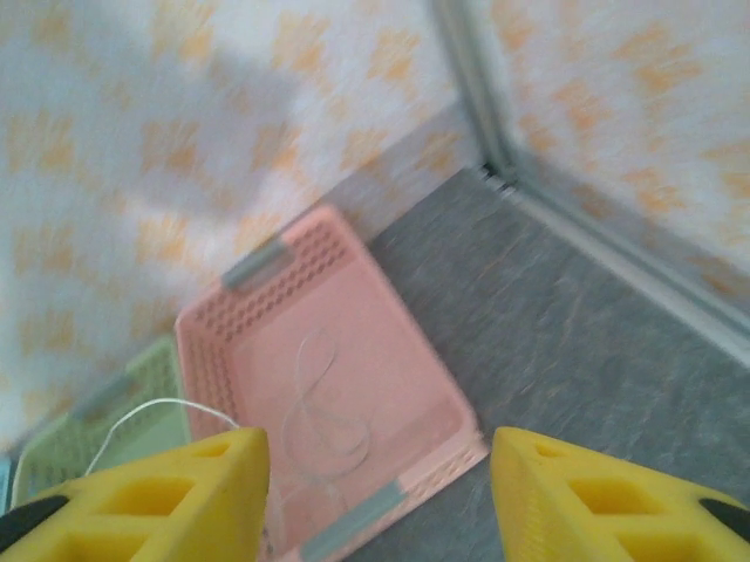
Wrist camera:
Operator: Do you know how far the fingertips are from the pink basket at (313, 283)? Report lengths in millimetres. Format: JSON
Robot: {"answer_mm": 444}
